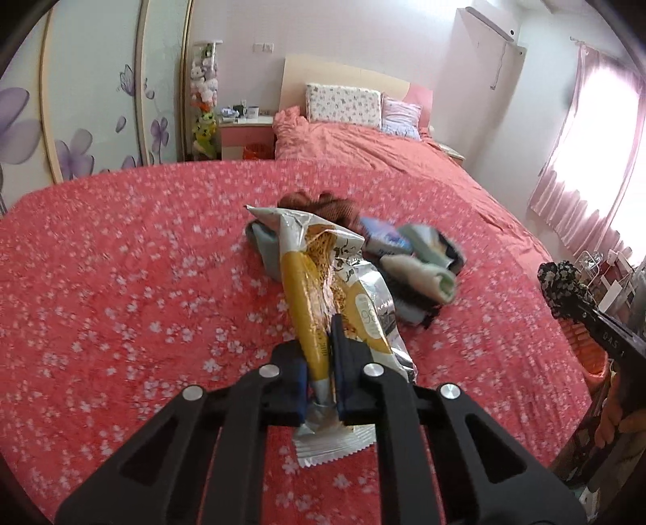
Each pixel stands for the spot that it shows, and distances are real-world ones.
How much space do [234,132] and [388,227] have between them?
1817 millimetres

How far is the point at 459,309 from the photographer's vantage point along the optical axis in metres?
0.251

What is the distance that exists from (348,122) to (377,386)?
207.5cm

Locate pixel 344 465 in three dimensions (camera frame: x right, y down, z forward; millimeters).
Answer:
(15, 136, 126)

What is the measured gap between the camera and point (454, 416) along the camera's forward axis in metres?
0.051

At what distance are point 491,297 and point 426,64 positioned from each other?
2.584m

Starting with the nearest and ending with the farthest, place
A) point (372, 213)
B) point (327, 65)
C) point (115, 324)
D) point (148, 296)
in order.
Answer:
point (115, 324) < point (148, 296) < point (372, 213) < point (327, 65)

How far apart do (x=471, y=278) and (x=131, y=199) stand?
51.4cm

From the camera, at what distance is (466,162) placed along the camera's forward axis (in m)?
2.617

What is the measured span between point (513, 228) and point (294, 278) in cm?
146.3

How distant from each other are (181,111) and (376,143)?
1638 millimetres

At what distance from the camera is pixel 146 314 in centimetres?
17.7

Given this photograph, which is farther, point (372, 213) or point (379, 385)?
point (372, 213)

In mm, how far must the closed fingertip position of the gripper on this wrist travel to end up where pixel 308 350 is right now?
44

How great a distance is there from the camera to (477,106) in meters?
2.043

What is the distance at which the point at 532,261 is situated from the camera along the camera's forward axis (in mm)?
872

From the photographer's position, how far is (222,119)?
158.0 cm

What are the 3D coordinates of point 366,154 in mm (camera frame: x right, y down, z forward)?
(261, -648, 1356)

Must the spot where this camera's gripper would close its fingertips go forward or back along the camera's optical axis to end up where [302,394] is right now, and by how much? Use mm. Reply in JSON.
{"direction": "back", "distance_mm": 63}

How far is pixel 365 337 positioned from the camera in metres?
0.137

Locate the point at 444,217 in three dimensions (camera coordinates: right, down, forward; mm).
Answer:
(221, -85, 406)

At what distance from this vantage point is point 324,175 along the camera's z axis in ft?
1.390

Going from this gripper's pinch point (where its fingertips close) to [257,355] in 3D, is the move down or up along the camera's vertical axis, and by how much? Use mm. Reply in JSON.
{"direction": "down", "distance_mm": 35}

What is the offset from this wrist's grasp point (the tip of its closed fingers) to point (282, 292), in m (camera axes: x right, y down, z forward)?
(-0.036, -0.008, 0.095)

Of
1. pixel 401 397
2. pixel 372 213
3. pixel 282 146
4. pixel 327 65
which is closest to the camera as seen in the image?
pixel 401 397

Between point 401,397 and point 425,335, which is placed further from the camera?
point 425,335

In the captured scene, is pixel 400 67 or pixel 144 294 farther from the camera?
pixel 400 67
